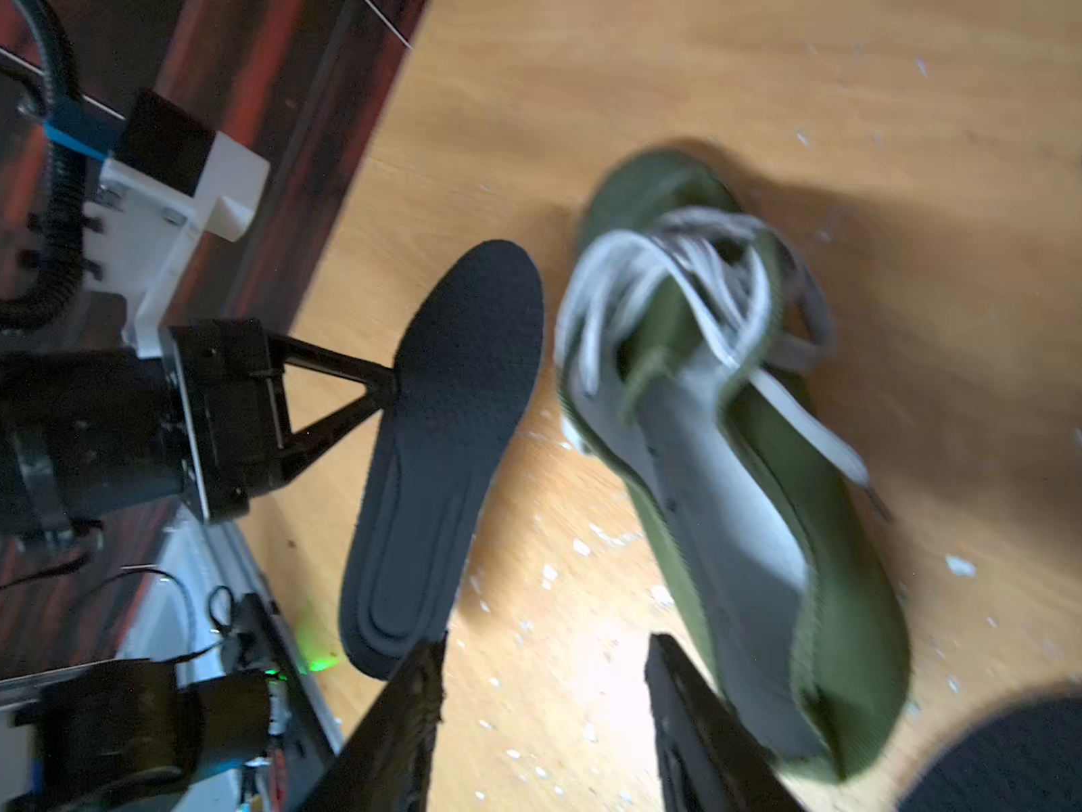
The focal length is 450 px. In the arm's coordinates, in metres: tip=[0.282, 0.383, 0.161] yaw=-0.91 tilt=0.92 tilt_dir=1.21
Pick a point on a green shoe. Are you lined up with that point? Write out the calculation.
Green shoe: pixel (823, 683)
Where the gripper would land if lowered vertically: (686, 607)
Offset right in the picture ~ 0.044 m
Offset up in the picture ~ -0.017 m
Picture right, in the arm's axes = (cos(yaw), sin(yaw)) = (cos(-0.91), sin(-0.91)) = (0.614, -0.790)
Picture up, in the arm's axes = (-sin(yaw), cos(yaw)) = (0.790, 0.614)
Move = offset right * picture right + offset up * picture up = 0.044 * (0.614, -0.790) + (-0.017) * (0.790, 0.614) = (0.014, -0.045) m
Goal = tip + move = (0.282, 0.383) + (0.014, -0.045) = (0.296, 0.338) m
Distance to move = sqrt(0.014**2 + (-0.045)**2) = 0.047 m
Lined up (within 0.02 m)? 0.047 >= 0.02, so no
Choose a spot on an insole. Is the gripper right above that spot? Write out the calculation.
Insole: pixel (466, 362)
Where the gripper would land if lowered vertically: (686, 607)
Offset right in the picture ~ -0.092 m
Offset up in the picture ~ 0.105 m
Picture right, in the arm's axes = (cos(yaw), sin(yaw)) = (cos(-0.91), sin(-0.91)) = (0.614, -0.790)
Picture up, in the arm's axes = (-sin(yaw), cos(yaw)) = (0.790, 0.614)
Move = offset right * picture right + offset up * picture up = -0.092 * (0.614, -0.790) + 0.105 * (0.790, 0.614) = (0.026, 0.137) m
Goal = tip + move = (0.282, 0.383) + (0.026, 0.137) = (0.308, 0.520) m
Distance to move = sqrt(0.026**2 + 0.137**2) = 0.139 m
Lined up (within 0.02 m)? 0.139 >= 0.02, so no
